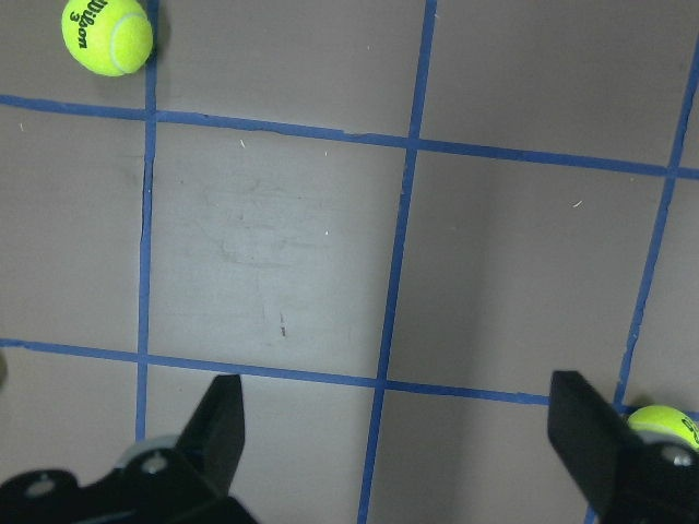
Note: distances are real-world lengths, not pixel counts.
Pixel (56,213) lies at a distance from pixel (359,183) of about 28.7 centimeters.
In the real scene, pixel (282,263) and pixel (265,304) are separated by 4.4 centimeters, point to point.
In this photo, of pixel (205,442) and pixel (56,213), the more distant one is pixel (56,213).
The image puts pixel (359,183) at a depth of 47.2 centimeters.
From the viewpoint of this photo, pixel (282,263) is 48.8 centimeters away.
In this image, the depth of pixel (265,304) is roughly 49.6 centimeters.
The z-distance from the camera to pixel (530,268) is 48.7 centimeters.
